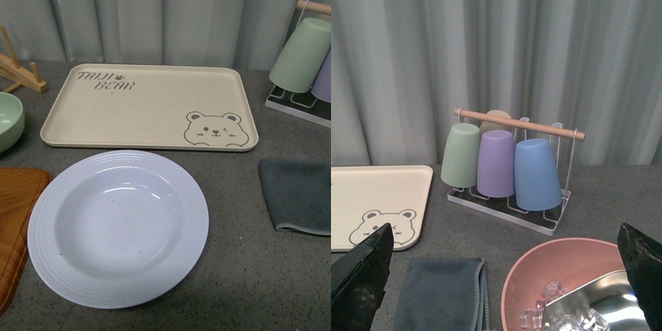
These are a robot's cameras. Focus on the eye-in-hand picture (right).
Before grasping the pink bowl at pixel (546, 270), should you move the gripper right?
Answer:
Yep.
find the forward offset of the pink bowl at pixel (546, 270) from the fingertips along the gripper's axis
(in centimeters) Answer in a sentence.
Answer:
Projected onto the approach axis, the distance from the fingertips to the pink bowl at pixel (546, 270) comes to 15.9 cm.
